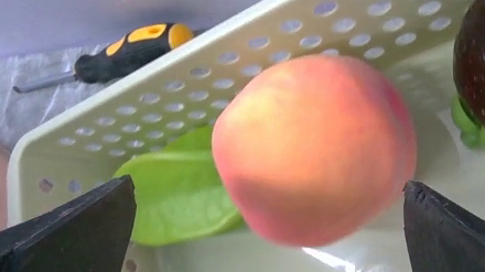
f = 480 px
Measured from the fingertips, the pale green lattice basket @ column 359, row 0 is 7.3 cm away.
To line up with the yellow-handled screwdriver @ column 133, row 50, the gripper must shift left.
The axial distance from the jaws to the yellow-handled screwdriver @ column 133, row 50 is 14.0 cm.
